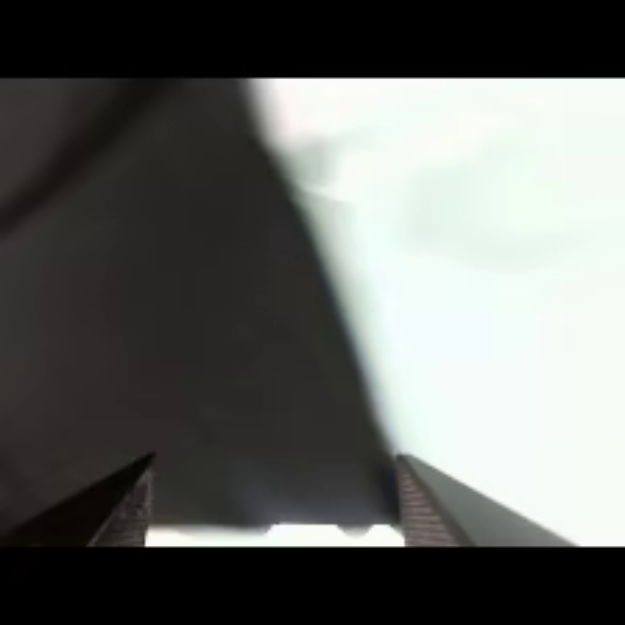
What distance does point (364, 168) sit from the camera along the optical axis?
215mm

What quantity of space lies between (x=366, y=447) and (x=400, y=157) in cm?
11.7

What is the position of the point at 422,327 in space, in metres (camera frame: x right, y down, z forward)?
(0.054, -0.007, 0.227)

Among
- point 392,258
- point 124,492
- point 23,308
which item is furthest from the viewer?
point 23,308

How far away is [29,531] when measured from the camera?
13.8 centimetres

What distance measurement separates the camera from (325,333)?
0.251 metres

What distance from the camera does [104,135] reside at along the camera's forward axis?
0.260 meters

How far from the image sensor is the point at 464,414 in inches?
9.14

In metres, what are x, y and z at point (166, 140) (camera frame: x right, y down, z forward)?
(-0.041, -0.081, 0.250)

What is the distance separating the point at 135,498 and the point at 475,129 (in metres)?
0.144

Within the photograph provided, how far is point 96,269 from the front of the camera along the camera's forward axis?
0.288m

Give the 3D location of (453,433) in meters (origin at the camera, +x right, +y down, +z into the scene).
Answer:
(0.068, 0.032, 0.239)

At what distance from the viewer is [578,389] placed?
0.204m

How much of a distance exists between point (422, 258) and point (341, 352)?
2.09 inches

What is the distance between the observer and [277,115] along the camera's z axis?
0.737ft

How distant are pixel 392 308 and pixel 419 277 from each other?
1.7 centimetres

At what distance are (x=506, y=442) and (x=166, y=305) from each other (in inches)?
5.90

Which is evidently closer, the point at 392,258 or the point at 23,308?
the point at 392,258

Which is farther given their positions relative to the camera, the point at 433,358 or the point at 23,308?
the point at 23,308

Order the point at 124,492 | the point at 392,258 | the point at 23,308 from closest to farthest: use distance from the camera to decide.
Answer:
the point at 124,492
the point at 392,258
the point at 23,308

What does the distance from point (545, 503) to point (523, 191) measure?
112mm

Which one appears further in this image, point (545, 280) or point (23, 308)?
point (23, 308)

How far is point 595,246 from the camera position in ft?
0.600
